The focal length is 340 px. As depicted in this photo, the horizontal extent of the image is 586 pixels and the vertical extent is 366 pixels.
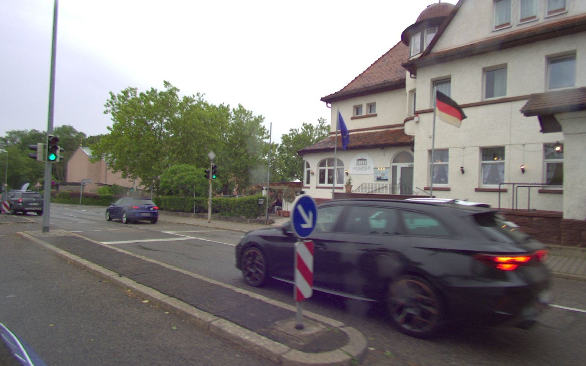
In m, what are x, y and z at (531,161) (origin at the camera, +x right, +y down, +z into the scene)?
(9.70, -0.87, 13.78)

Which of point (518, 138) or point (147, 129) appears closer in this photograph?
point (518, 138)

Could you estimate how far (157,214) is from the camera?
57.9ft

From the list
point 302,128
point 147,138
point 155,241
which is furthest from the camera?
point 302,128

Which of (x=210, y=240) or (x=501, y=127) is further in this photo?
(x=501, y=127)

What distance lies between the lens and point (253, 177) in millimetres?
35254

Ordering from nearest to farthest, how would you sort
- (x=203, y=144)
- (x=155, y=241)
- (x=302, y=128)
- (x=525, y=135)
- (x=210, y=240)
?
(x=155, y=241), (x=210, y=240), (x=525, y=135), (x=203, y=144), (x=302, y=128)

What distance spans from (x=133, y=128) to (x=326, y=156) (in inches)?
642

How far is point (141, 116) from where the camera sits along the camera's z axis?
28.6 metres

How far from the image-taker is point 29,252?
816 centimetres

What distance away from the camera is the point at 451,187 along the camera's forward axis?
15.9 meters

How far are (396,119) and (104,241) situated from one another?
55.2ft

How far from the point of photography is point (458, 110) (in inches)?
479

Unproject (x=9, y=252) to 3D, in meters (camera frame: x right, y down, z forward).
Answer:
(-6.86, 1.64, 8.09)

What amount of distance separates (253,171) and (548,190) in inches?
1044

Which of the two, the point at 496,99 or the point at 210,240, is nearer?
the point at 210,240

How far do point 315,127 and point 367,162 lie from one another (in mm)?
39178

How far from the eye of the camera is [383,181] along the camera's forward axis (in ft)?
62.3

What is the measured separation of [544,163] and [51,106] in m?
18.4

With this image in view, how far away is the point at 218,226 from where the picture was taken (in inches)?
714

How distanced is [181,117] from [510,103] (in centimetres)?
2730

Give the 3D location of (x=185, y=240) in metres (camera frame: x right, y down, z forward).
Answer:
(-3.81, 1.97, 11.87)

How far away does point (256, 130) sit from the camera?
36489 mm
